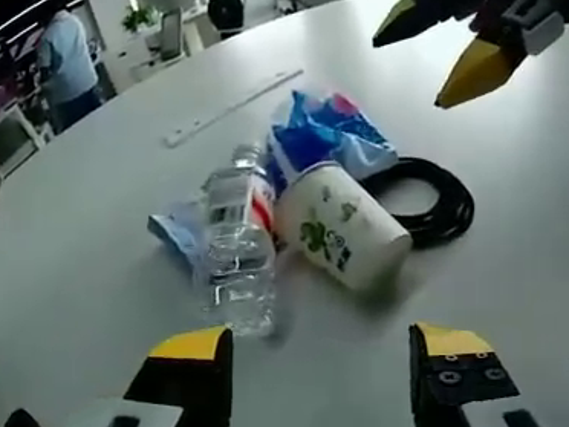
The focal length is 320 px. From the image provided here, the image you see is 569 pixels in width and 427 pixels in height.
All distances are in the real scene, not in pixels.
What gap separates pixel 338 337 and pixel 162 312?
150mm

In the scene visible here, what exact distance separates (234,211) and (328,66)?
1.486 ft

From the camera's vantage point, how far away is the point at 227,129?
473 millimetres

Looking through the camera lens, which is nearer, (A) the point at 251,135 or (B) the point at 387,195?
(B) the point at 387,195

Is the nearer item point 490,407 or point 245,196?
point 490,407

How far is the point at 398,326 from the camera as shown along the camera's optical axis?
200 millimetres

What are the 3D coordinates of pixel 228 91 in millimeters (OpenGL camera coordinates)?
(-112, 237, -597)

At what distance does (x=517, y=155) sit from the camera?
27.9 cm

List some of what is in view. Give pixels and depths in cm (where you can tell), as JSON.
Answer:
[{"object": "white paper cup", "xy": [343, 225], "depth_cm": 20.2}, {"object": "black coiled cable", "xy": [430, 198]}, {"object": "long white strip", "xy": [234, 104], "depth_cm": 53.2}, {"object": "blue plastic packet", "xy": [326, 127]}, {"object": "clear plastic bottle", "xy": [239, 247]}, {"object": "round white table", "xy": [97, 230], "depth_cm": 37.3}]

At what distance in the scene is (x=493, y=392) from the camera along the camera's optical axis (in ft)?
0.202

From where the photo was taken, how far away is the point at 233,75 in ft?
2.194

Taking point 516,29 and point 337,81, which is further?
point 337,81

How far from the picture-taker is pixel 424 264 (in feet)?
0.749

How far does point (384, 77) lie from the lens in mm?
482

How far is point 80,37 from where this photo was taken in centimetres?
182.2

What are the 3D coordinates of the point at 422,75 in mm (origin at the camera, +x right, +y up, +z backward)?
(224, 224, -460)

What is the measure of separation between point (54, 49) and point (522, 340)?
105.97 inches

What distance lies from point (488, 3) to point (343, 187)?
18.1cm
